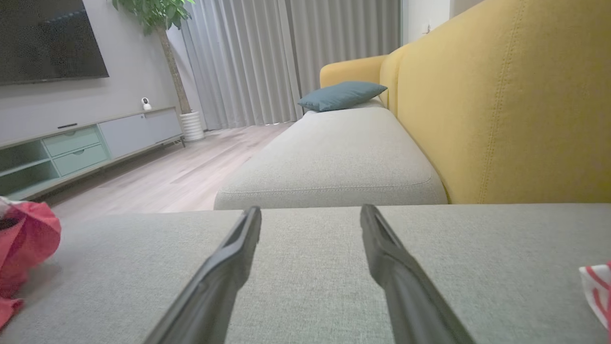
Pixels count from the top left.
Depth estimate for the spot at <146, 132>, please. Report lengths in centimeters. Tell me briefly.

Along the camera's viewing axis, the spot at <146, 132> is 255.4 centimeters out.

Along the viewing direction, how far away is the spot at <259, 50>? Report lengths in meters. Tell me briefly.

From the lens, the spot at <259, 50> is about 3.575 meters away.

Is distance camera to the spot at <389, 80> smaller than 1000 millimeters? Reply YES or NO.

NO

